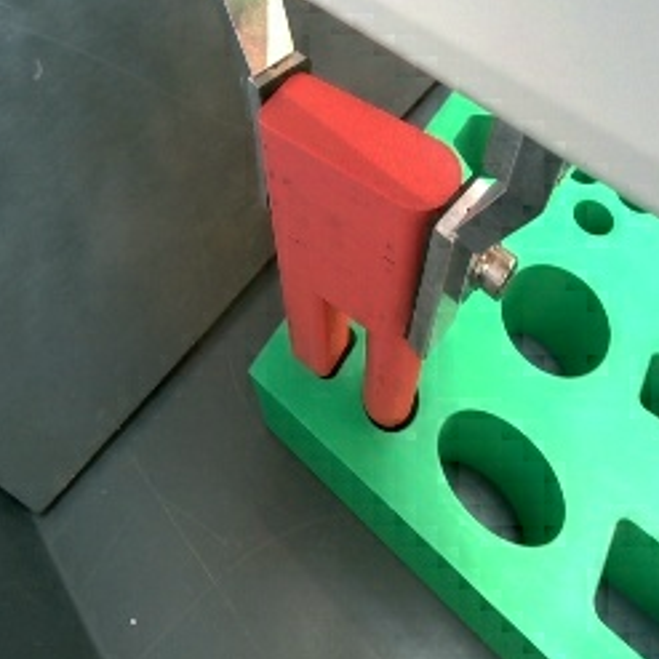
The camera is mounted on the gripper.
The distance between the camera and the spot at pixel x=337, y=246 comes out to fourteen centimetres.
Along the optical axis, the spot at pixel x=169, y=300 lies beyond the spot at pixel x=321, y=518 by three centimetres.
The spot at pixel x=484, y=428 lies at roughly twenty centimetres from the camera.
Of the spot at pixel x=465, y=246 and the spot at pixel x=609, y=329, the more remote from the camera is the spot at pixel x=609, y=329.
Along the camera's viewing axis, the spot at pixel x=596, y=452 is eighteen centimetres out.
